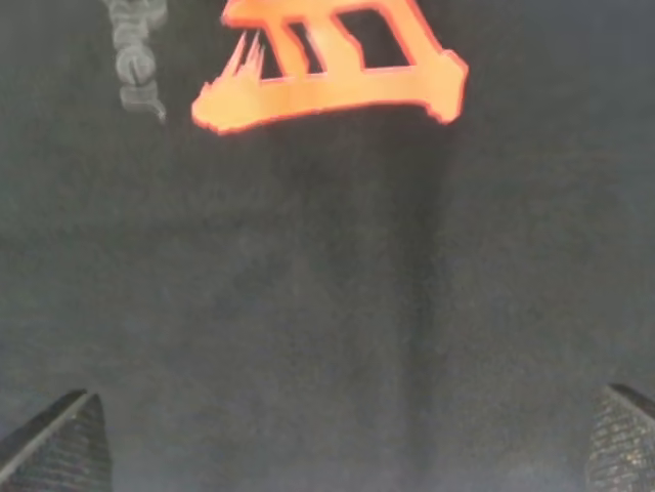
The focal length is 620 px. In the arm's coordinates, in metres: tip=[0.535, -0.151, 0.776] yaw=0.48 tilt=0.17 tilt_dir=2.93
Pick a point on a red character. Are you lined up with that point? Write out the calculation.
Red character: at (328, 72)
Spot straight below the gripper: (355, 317)
Offset right in the image ~ -0.009 m
Offset up in the image ~ 0.061 m
Image right, in the arm's axes = (cos(yaw), sin(yaw)) = (cos(0.48), sin(0.48)) = (0.887, 0.462)
Image up, in the arm's axes = (-sin(yaw), cos(yaw)) = (-0.462, 0.887)
Move = offset right * image right + offset up * image up = -0.009 * (0.887, 0.462) + 0.061 * (-0.462, 0.887) = (-0.036, 0.050) m
Target = tip + move = (0.535, -0.151) + (-0.036, 0.050) = (0.499, -0.101) m
Distance to move = sqrt((-0.036)**2 + 0.050**2) = 0.062 m
Lined up (within 0.02 m)? 0.062 >= 0.02, so no
